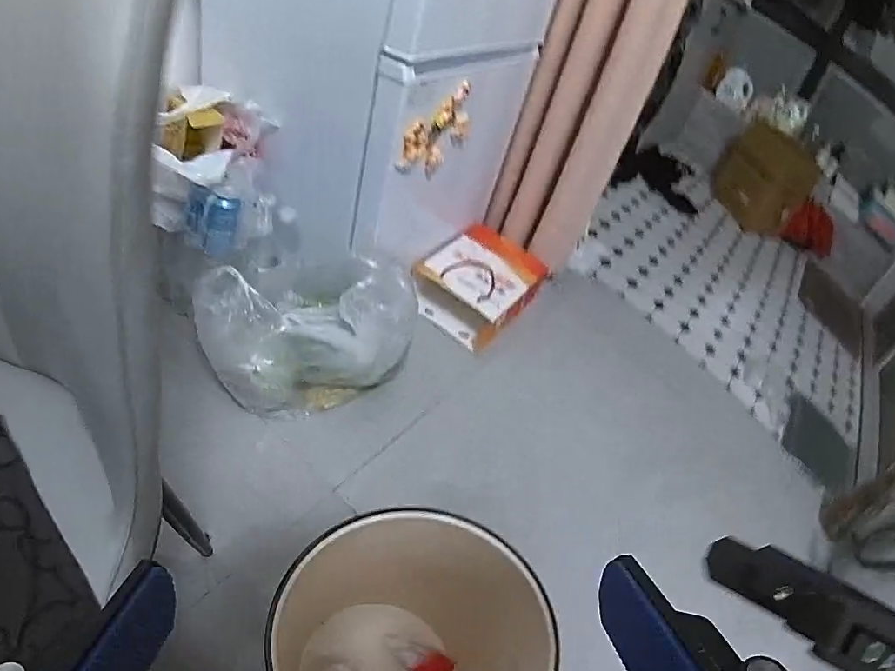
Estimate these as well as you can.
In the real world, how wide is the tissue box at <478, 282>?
About 0.23 m

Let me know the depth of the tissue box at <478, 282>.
About 1.10 m

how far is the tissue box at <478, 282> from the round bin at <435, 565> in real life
About 0.73 m

